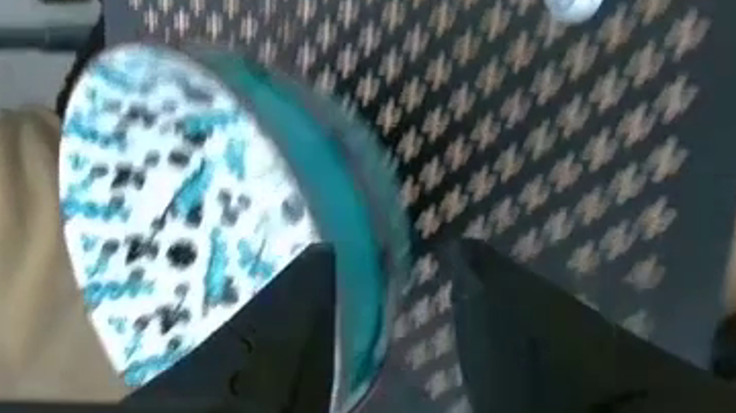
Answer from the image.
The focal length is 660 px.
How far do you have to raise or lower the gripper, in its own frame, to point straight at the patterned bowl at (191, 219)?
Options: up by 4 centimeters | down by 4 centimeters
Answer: down by 4 centimeters
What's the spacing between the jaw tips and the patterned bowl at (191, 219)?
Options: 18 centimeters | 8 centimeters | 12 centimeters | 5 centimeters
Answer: 12 centimeters
